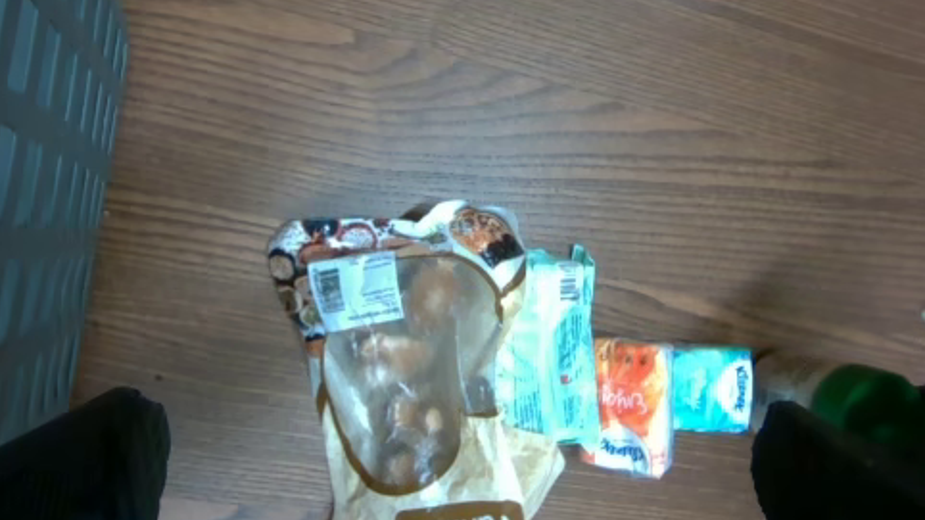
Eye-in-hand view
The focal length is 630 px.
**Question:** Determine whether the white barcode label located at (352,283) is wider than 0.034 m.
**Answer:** yes

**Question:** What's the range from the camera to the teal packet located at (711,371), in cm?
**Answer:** around 40.0 cm

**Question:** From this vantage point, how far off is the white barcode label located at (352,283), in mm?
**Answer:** around 338 mm

